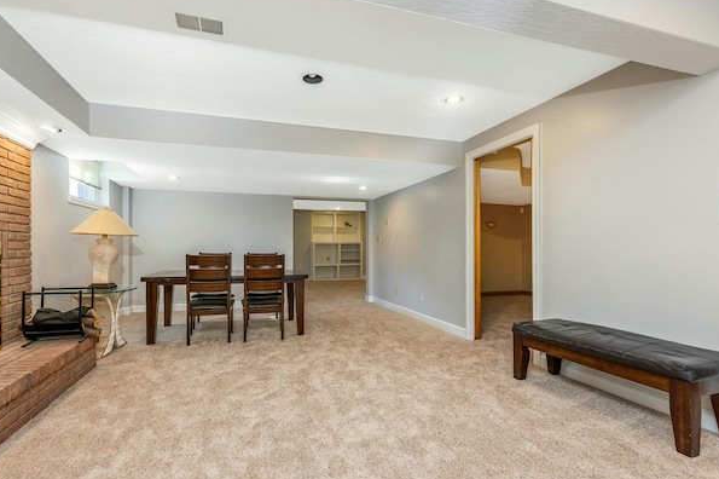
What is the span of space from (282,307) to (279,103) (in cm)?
205

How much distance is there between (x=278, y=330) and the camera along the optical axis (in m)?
4.17

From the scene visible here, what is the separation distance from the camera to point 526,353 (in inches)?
104

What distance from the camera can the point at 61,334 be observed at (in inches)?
102

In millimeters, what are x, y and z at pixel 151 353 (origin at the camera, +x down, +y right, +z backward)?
(1062, -1935, -3252)

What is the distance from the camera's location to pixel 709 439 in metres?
1.89

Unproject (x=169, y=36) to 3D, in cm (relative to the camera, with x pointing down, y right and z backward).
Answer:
(-108, -101, -188)

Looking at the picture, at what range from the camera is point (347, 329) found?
4279mm

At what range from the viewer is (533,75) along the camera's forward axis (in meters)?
2.43

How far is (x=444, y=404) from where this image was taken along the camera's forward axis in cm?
226

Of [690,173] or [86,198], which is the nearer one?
[690,173]

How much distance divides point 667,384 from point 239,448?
212cm

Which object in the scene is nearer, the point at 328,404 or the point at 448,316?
the point at 328,404

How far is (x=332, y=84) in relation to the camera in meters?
2.48

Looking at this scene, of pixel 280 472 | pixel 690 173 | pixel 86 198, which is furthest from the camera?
pixel 86 198

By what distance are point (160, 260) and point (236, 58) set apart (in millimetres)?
4405

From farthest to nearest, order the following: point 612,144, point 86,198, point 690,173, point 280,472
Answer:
point 86,198 → point 612,144 → point 690,173 → point 280,472

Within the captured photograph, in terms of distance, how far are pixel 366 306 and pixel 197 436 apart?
13.8ft

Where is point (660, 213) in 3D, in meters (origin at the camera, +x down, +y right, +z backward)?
(-0.15, 1.79, -2.17)

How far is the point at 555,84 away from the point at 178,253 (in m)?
5.43

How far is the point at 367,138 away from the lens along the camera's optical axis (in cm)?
359

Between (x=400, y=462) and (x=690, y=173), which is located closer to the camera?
(x=400, y=462)

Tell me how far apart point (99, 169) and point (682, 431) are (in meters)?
5.76
